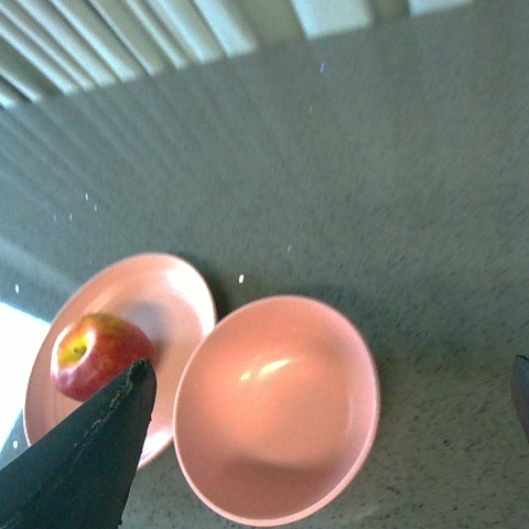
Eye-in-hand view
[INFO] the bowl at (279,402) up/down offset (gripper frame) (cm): down: 17.3
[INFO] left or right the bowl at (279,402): left
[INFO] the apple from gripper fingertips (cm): 27.9
